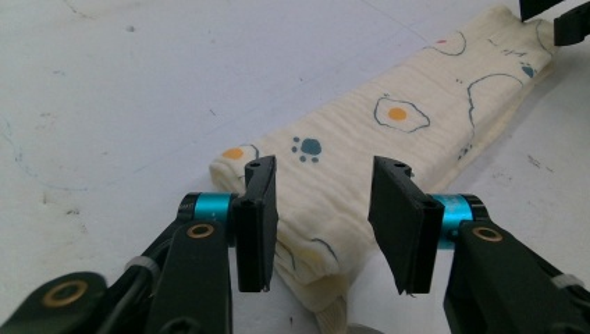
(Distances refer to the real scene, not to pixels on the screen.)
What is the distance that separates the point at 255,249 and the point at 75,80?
0.178 meters

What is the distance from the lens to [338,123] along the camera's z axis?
15.7 centimetres

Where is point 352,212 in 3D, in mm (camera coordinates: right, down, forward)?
(23, 18, 121)

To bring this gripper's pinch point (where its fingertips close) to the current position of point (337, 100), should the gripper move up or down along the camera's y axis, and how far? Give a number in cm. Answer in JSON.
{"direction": "up", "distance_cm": 4.4}

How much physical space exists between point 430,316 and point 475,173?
93 millimetres

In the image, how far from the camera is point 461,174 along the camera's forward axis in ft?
0.578

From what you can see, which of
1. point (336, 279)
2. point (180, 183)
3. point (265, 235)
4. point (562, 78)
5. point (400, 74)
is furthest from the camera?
point (562, 78)

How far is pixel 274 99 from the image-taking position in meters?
0.192

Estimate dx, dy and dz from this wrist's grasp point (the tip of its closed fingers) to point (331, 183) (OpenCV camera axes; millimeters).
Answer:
(6, -1, 17)

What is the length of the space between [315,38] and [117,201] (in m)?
0.183

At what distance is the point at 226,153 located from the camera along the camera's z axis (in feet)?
0.438

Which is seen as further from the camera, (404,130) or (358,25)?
(358,25)

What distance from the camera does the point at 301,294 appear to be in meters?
0.120

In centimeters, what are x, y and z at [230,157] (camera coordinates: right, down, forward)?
(-2.8, -0.4, 13.1)

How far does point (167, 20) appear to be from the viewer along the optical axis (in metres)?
0.227

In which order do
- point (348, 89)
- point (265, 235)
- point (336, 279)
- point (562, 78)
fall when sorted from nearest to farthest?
1. point (265, 235)
2. point (336, 279)
3. point (348, 89)
4. point (562, 78)

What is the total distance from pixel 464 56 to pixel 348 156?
0.139m

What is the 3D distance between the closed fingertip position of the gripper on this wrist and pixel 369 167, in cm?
3.5

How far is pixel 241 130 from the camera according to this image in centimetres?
17.4

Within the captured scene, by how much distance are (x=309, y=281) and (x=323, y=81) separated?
0.139 meters

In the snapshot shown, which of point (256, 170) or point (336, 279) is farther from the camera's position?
point (336, 279)

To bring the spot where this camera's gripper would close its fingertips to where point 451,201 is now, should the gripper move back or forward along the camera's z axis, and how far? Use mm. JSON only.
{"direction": "back", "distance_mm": 35}

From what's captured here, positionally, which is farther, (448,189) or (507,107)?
(507,107)

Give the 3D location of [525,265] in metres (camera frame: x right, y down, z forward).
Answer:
(0.045, 0.019, 0.058)

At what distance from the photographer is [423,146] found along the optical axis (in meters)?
0.150

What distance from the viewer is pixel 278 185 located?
0.420ft

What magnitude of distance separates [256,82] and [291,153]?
0.260 feet
